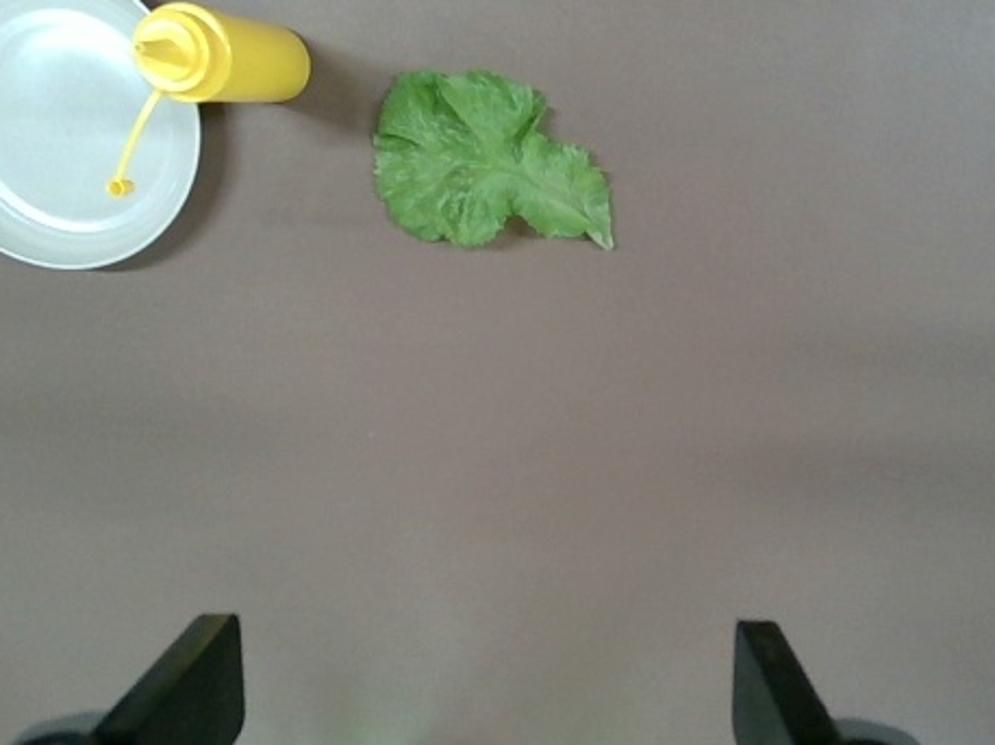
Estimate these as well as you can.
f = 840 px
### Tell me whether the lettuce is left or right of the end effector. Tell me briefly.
Should be left.

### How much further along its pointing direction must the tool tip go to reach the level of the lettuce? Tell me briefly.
0.400 m more.

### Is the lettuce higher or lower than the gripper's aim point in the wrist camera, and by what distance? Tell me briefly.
Looks like 0.125 m up.

